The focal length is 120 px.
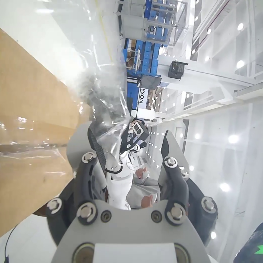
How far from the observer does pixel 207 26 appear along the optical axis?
4.710 metres

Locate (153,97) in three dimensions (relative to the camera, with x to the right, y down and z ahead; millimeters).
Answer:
(1225, -1913, 6750)

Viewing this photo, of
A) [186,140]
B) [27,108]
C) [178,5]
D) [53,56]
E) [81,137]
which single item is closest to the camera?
[81,137]

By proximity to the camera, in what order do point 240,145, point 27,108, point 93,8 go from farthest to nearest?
1. point 240,145
2. point 93,8
3. point 27,108

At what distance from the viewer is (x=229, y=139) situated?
4.558 m

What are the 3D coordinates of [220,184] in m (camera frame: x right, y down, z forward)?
(3.716, 2.191, 4.692)

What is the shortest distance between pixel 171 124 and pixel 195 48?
3889 millimetres

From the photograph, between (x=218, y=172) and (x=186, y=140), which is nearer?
(x=218, y=172)

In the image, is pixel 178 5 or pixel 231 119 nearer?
pixel 178 5

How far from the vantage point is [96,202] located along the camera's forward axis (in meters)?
0.064

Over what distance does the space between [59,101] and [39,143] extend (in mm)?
89

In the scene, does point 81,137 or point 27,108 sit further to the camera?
point 27,108

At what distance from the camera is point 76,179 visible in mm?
77

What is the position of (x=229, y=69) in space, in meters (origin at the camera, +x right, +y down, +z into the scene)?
(3.636, -2.308, 4.178)

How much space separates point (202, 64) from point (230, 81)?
1.244 metres

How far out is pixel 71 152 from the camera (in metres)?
0.098

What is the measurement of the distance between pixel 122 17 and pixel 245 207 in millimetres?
7604

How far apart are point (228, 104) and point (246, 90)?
0.925 meters

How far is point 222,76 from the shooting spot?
13.719ft

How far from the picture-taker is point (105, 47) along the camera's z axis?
2.757 meters

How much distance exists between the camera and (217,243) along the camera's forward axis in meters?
4.497

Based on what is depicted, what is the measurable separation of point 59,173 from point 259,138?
5.651m

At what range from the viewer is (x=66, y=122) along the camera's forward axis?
265 mm
